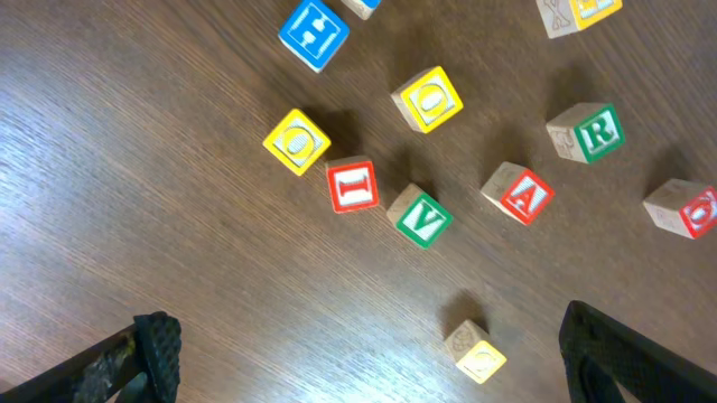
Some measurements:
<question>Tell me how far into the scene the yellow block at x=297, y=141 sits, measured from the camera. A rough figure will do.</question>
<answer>22cm</answer>
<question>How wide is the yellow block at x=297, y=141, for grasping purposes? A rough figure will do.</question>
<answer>3cm</answer>
